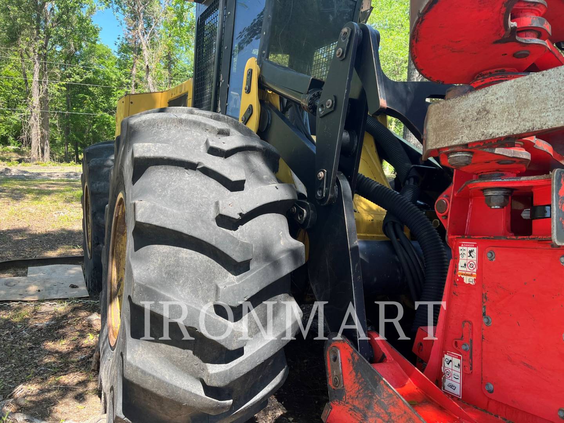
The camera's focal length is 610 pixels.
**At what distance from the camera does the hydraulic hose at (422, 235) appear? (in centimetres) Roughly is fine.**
~241 centimetres.

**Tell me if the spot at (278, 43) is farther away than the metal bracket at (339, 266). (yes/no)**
Yes.

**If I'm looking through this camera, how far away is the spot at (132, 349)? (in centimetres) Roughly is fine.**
~194 centimetres.

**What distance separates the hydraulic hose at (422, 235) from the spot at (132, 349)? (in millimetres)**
~1186 millimetres.

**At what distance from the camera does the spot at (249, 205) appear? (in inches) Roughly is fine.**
~80 inches.

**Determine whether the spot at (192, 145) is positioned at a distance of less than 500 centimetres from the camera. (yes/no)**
Yes.

